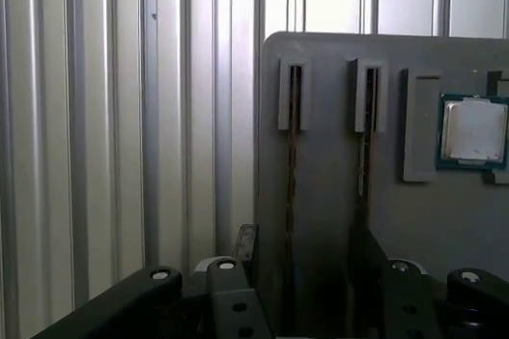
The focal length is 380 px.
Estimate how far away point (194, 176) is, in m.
0.21
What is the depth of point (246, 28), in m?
0.20
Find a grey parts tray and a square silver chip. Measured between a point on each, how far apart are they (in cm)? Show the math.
Grey parts tray: at (493, 220), depth ≈ 20.4 cm
Square silver chip: at (473, 121), depth ≈ 18.8 cm
Difference in the image plane ≈ 5.7 cm
Depth difference = 20.4 - 18.8 = 1.6 cm
Straight-line distance = √(difference in the image plane² + depth difference²) = √(5.7² + 1.6²) = 5.9 cm
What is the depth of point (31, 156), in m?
0.21
